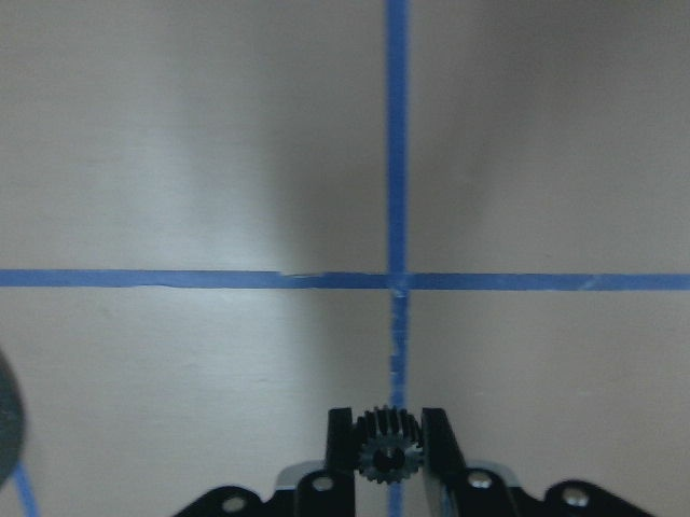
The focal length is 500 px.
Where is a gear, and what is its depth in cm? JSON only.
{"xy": [389, 433], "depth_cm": 14.0}
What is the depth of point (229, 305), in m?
0.275
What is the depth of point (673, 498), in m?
0.333
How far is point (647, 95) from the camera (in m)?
0.236
